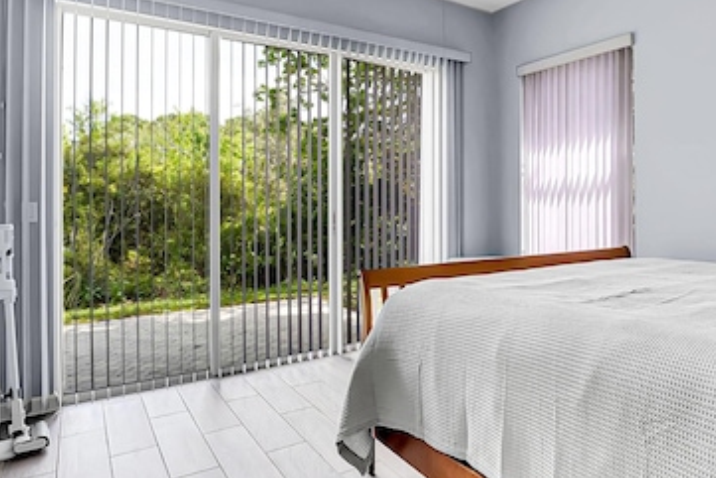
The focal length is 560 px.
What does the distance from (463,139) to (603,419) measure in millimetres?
3460

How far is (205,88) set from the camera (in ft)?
11.5

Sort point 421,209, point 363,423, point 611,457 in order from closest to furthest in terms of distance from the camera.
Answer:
point 611,457 < point 363,423 < point 421,209

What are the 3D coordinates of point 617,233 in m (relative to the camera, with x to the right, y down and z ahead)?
(1.75, -0.04, 3.54)

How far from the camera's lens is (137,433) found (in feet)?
9.33

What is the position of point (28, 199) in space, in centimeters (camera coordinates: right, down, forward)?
(-158, -21, 309)

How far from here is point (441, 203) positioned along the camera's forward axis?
438 cm

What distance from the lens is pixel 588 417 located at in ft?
4.05

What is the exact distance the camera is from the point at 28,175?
309 centimetres

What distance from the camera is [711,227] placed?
293 cm

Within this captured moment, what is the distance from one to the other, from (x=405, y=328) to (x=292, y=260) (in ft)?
6.41

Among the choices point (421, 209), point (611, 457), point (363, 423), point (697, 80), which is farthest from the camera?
point (421, 209)

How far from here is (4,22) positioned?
3029mm

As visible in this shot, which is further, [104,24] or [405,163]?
[405,163]

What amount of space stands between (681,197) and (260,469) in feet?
8.75

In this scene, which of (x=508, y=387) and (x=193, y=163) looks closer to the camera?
(x=508, y=387)

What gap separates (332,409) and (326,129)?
1.84 metres

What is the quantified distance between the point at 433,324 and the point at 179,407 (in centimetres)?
183

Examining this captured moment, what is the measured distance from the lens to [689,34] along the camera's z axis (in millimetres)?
2970

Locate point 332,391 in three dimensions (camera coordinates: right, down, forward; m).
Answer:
(-0.11, 0.83, 3.23)

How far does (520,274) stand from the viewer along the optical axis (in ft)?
7.44

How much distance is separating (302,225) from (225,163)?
62 cm

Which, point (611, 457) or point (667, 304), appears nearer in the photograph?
point (611, 457)
